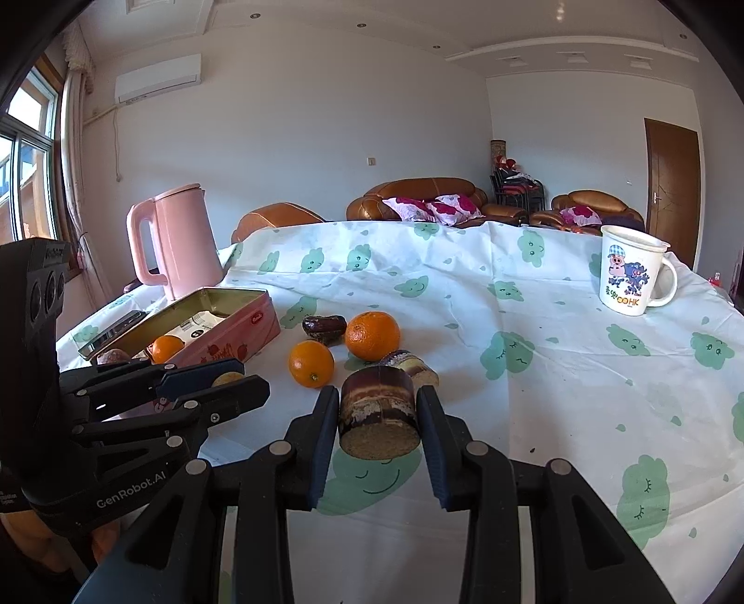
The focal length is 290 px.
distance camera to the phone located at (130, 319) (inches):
15
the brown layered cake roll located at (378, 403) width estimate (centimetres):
3
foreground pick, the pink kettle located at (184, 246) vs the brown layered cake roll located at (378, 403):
brown layered cake roll
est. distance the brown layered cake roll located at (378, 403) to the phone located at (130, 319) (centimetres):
53
